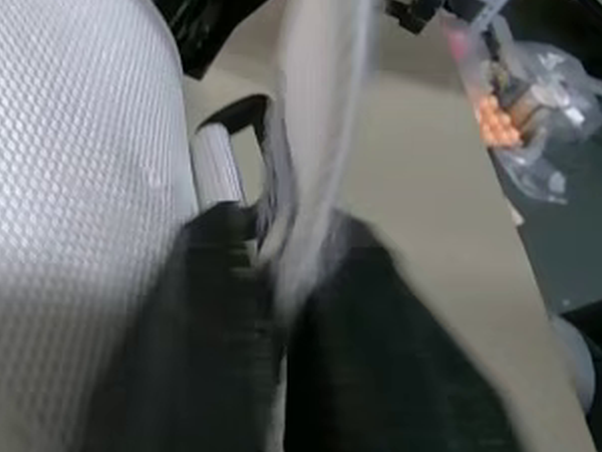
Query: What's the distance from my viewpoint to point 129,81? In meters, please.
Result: 0.112
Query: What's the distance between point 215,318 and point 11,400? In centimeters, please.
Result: 2.0
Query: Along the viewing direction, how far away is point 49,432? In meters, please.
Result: 0.072
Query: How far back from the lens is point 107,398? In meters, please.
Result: 0.062
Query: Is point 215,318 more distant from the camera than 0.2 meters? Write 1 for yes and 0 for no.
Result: 0
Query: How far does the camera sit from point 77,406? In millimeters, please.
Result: 74
